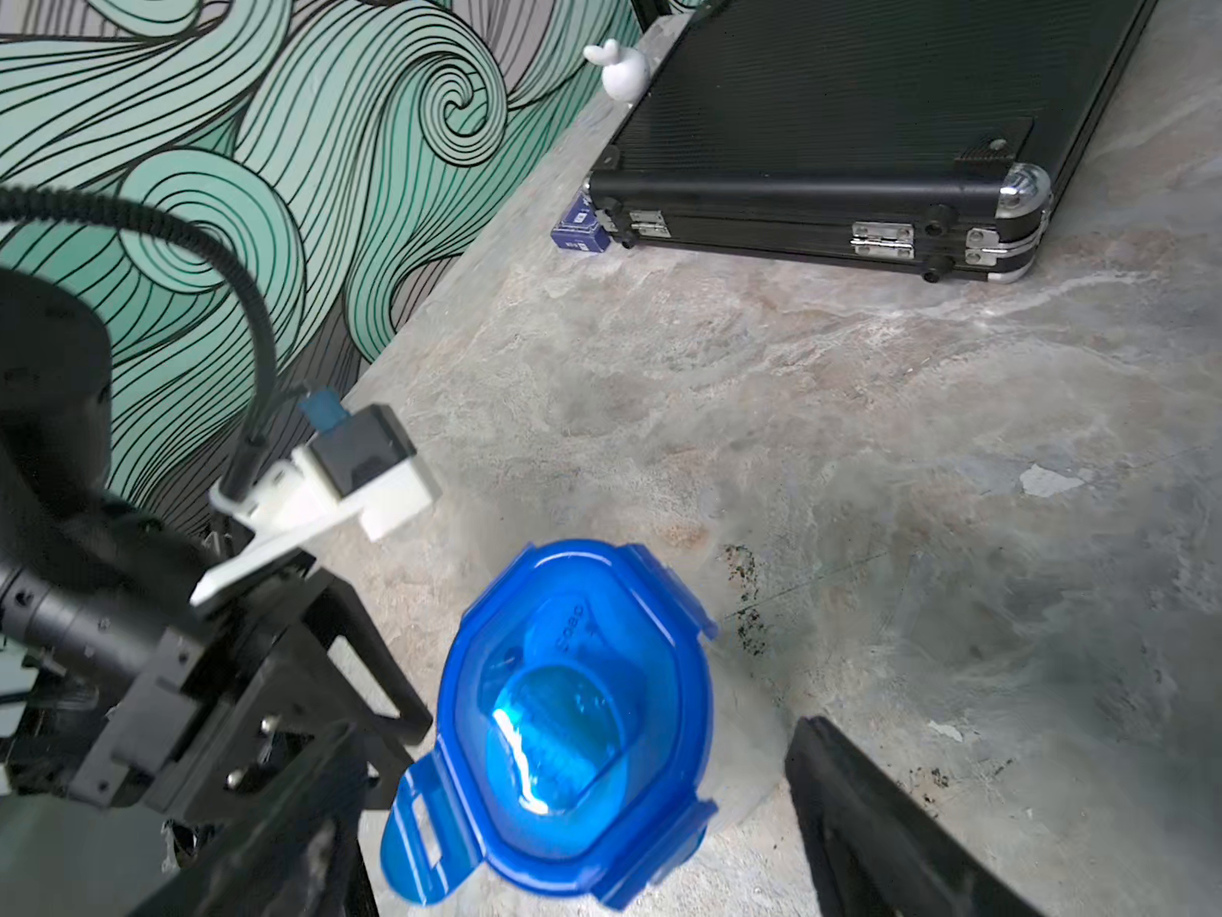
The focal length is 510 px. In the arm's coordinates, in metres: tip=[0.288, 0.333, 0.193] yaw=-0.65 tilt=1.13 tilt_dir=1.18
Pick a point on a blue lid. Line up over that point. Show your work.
Blue lid: at (560, 772)
Going straight down, the gripper lands at: (665, 771)
Gap right in the picture ≈ -0.028 m
Gap up in the picture ≈ 0.000 m
Picture right, in the arm's axes = (cos(yaw), sin(yaw)) = (cos(-0.65), sin(-0.65)) = (0.796, -0.605)
Picture up, in the arm's axes = (-sin(yaw), cos(yaw)) = (0.605, 0.796)
Move = gap right × picture right + gap up × picture up = -0.028 × (0.796, -0.605) + 0.000 × (0.605, 0.796) = (-0.022, 0.017) m
New position = tip + move = (0.288, 0.333) + (-0.022, 0.017) = (0.266, 0.350) m
Distance to move = √((-0.022)² + 0.017²) = 0.028 m
Lined up to begin with (within 0.02 m)? 0.028 ≥ 0.02, so no
